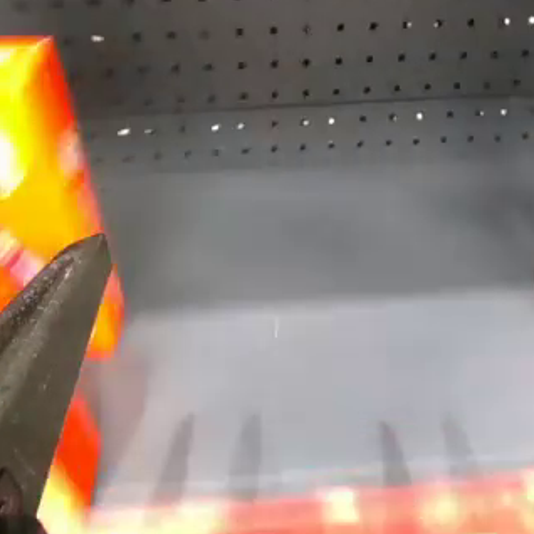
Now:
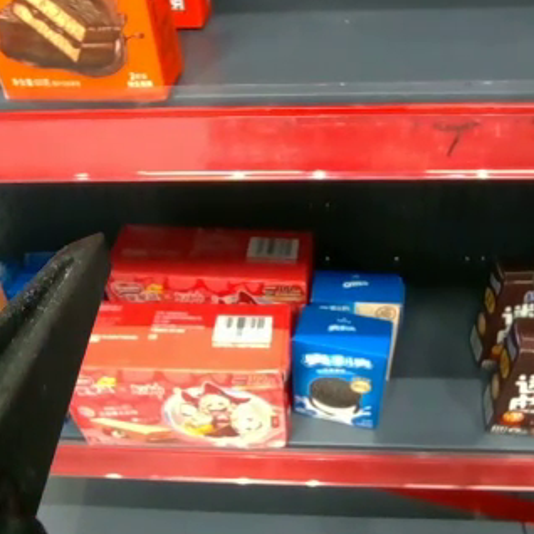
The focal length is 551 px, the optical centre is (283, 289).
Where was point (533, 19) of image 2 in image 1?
[470, 313]
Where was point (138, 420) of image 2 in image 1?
out of view
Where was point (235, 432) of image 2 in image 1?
out of view
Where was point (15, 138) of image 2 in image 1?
out of view
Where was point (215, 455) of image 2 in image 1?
out of view
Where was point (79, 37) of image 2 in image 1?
out of view
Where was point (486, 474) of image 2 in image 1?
out of view
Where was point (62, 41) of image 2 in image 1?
out of view
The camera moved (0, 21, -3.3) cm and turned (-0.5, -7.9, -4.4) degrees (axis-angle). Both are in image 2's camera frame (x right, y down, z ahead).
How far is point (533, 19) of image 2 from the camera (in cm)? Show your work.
In image 1: (470, 313)
Lens distortion: small
Corrected for the turn = (470, 313) rotated by (0.5, 7.9, 4.4) degrees = (557, 328)
Shift in y = 328 - 19 = 309 px
Pixels from centre = 328 - 289 = 39 px
Depth = (focal length * move down - pixels from centre * move ahead) / shift = (551 * 21 - 39 * (-3.3)) / 309 = (11571 - (-128.7)) / 309 = 11699.7 / 309 = 37.9 cm
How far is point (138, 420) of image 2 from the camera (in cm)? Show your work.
In image 1: out of view, so can't triangulate
Depth by eye ~ 70.6 cm
